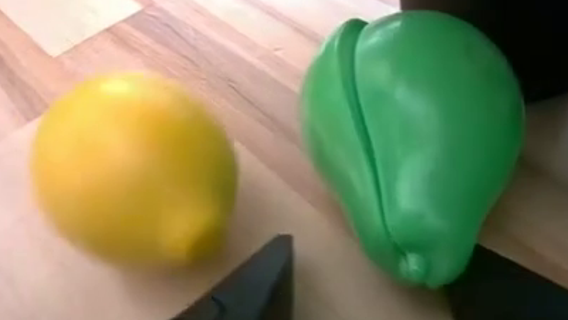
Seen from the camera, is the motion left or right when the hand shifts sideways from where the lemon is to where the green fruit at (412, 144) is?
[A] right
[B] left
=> A
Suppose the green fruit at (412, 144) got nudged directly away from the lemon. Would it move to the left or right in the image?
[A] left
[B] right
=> B
